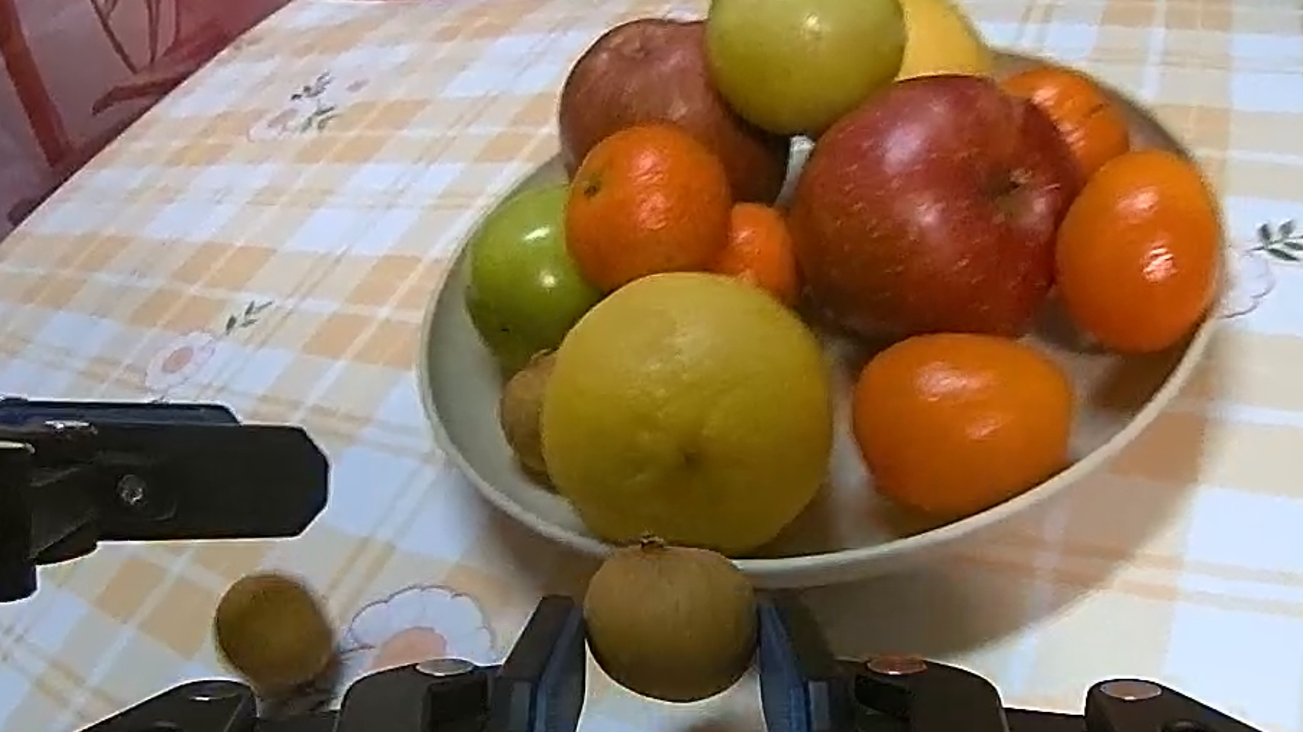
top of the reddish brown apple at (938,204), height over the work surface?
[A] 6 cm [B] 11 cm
A
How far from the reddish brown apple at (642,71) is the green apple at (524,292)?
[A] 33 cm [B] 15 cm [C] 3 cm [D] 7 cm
D
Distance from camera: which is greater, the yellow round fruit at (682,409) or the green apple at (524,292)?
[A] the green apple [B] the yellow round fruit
A
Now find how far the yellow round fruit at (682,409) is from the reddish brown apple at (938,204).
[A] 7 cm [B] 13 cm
A
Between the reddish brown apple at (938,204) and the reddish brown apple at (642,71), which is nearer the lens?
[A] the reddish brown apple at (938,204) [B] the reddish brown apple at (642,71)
A
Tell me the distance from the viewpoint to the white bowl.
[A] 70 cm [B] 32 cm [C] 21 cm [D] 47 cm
C
